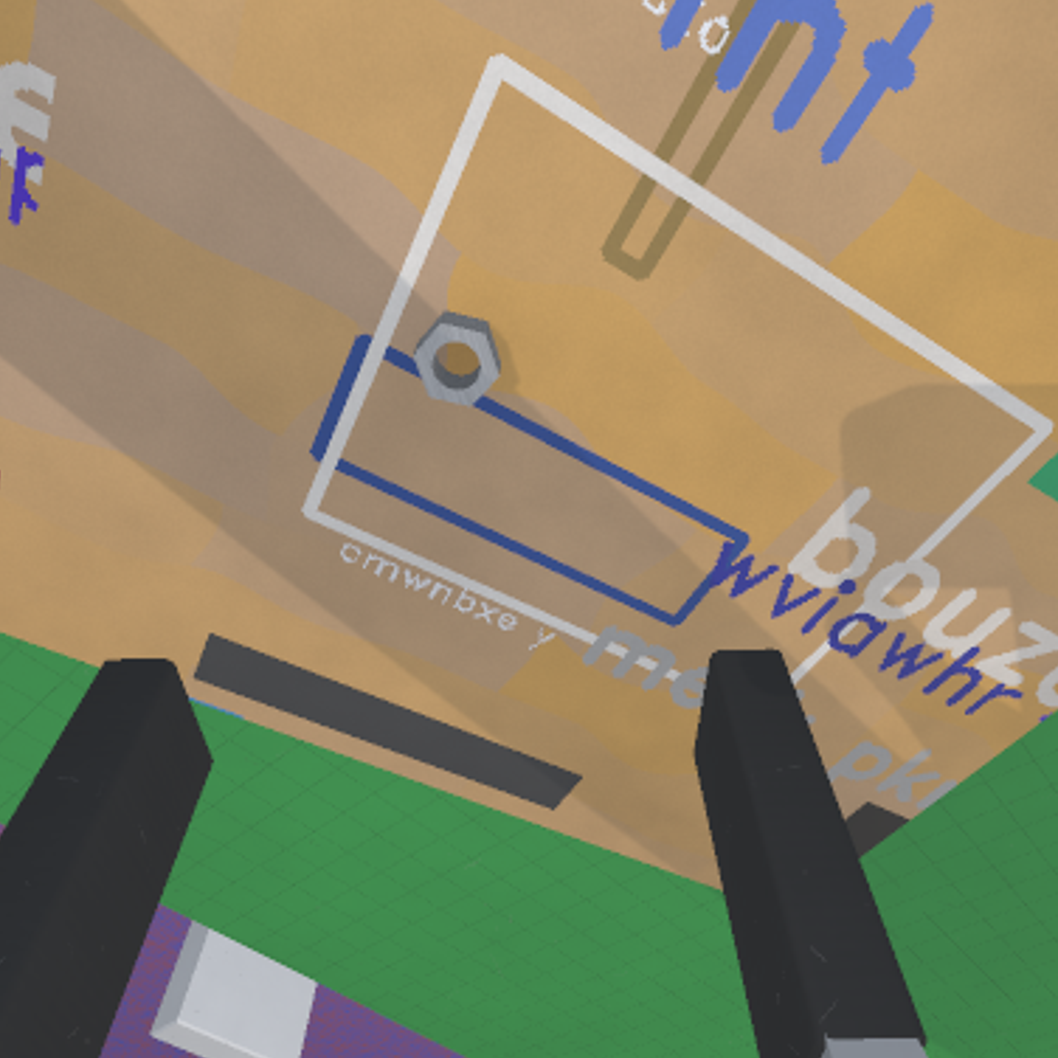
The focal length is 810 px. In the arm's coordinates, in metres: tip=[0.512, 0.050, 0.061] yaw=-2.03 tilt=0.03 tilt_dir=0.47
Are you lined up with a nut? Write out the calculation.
Nut: at (448, 381)
Going straight down, the gripper lands at: (493, 370)
Offset right in the image ≈ -0.010 m
Offset up in the image ≈ 0.000 m
Image right, in the arm's axes = (cos(yaw), sin(yaw)) = (cos(-2.03), sin(-2.03)) = (-0.443, -0.896)
Image up, in the arm's axes = (-sin(yaw), cos(yaw)) = (0.896, -0.443)
Move = offset right * image right + offset up * image up = -0.010 * (-0.443, -0.896) + 0.000 * (0.896, -0.443) = (0.004, 0.009) m
Target = tip + move = (0.512, 0.050) + (0.004, 0.009) = (0.516, 0.059) m
Distance to move = sqrt(0.004^2 + 0.009^2) = 0.010 m
Lined up (within 0.02 m)? 0.010 < 0.02, so yes
